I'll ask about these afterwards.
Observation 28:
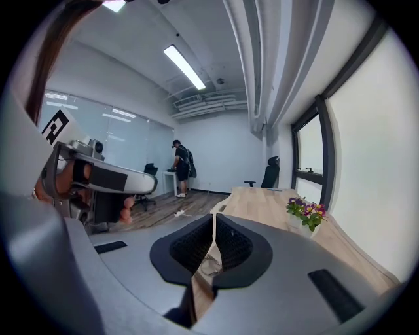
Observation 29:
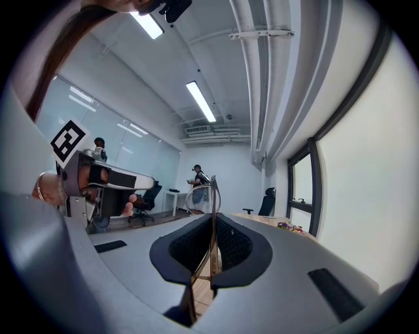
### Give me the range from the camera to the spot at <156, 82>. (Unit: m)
1.93

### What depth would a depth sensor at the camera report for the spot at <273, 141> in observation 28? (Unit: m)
2.11

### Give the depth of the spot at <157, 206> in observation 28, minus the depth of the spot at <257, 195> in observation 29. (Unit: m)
-0.69

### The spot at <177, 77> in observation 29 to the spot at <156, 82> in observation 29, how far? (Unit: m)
0.67

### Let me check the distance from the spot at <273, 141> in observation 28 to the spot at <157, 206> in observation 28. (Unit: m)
3.20

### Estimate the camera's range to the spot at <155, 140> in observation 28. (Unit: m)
2.81

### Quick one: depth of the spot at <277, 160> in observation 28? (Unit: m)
1.54

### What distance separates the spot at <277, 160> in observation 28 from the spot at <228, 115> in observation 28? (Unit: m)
2.21

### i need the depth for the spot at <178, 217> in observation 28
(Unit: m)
1.77

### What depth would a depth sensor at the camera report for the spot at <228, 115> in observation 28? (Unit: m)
2.99

